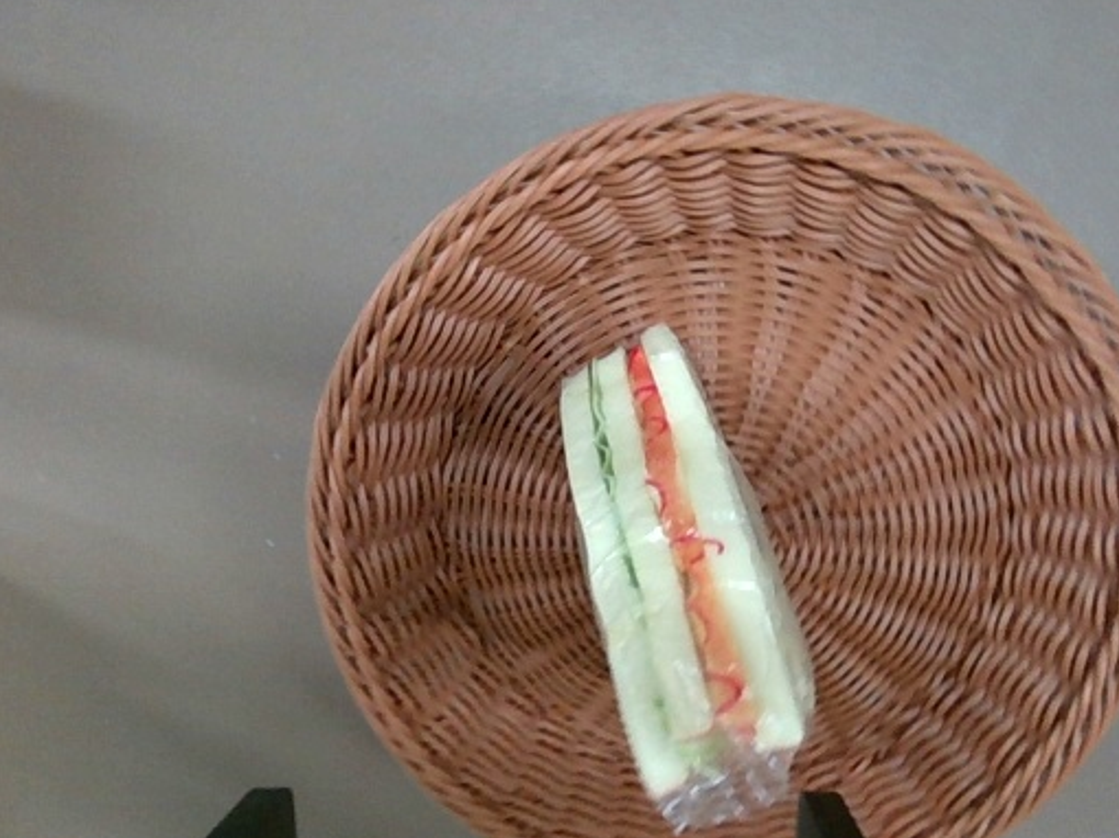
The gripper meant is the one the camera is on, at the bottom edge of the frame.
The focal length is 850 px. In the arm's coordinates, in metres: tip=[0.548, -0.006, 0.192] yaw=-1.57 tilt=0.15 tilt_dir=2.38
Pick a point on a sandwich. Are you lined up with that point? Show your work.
Sandwich: pixel (683, 575)
Going straight down, the gripper lands at: (604, 627)
Error right in the image ≈ 0.022 m
Error up in the image ≈ 0.015 m
Image right, in the arm's axes = (cos(yaw), sin(yaw)) = (cos(-1.57), sin(-1.57)) = (0.001, -1.000)
Image up, in the arm's axes = (-sin(yaw), cos(yaw)) = (1.000, 0.001)
Move = error right × image right + error up × image up = 0.022 × (0.001, -1.000) + 0.015 × (1.000, 0.001) = (0.015, -0.022) m
Goal = tip + move = (0.548, -0.006) + (0.015, -0.022) = (0.563, -0.028) m
Distance to move = √(0.015² + (-0.022)²) = 0.027 m
Lined up (within 0.02 m)? 0.027 ≥ 0.02, so no
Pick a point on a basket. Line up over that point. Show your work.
Basket: pixel (962, 325)
Going straight down, the gripper lands at: (604, 627)
Error right in the image ≈ 0.117 m
Error up in the image ≈ 0.084 m
Image right, in the arm's axes = (cos(yaw), sin(yaw)) = (cos(-1.57), sin(-1.57)) = (0.001, -1.000)
Image up, in the arm's axes = (-sin(yaw), cos(yaw)) = (1.000, 0.001)
Move = error right × image right + error up × image up = 0.117 × (0.001, -1.000) + 0.084 × (1.000, 0.001) = (0.084, -0.117) m
Goal = tip + move = (0.548, -0.006) + (0.084, -0.117) = (0.632, -0.123) m
Distance to move = √(0.084² + (-0.117)²) = 0.144 m
Lined up before the move (within 0.02 m)? 0.144 ≥ 0.02, so no
